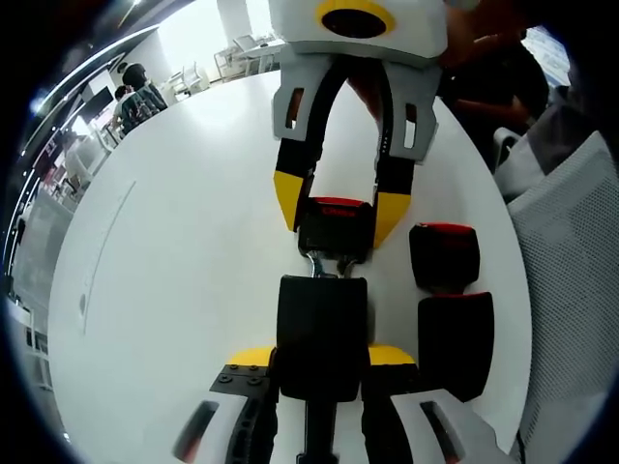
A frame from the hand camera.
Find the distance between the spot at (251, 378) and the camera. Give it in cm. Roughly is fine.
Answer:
7cm
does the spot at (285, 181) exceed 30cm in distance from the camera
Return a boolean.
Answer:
false
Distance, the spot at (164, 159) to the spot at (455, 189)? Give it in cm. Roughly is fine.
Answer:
42cm
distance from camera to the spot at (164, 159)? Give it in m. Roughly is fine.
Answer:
0.25m
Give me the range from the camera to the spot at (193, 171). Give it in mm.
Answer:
219mm
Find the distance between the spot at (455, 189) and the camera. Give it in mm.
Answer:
171mm
